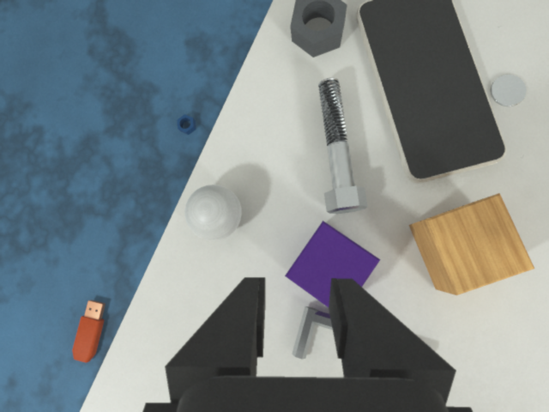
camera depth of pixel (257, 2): 0.31m.
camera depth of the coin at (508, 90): 0.27m.
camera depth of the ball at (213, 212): 0.25m.
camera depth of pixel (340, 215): 0.27m.
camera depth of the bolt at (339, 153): 0.26m.
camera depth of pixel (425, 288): 0.26m.
